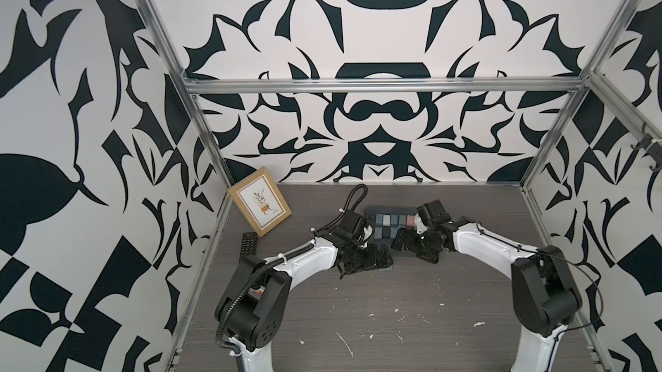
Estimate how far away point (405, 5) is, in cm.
78.7
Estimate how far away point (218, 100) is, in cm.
100.3
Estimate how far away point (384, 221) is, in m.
1.099
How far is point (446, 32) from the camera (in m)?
0.840
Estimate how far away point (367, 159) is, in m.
1.176
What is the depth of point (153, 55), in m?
0.839
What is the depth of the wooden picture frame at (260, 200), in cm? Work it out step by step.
Edge pixels: (245, 176), (276, 224)
Physical size ≈ 19.4 cm
Apparent size = √((276 − 245)² + (224 − 176)²) = 57 px
Focal length ≈ 310 px
Distance from the camera = focal length × physical size / apparent size = 310 × 19.4 / 57 = 105.5 cm
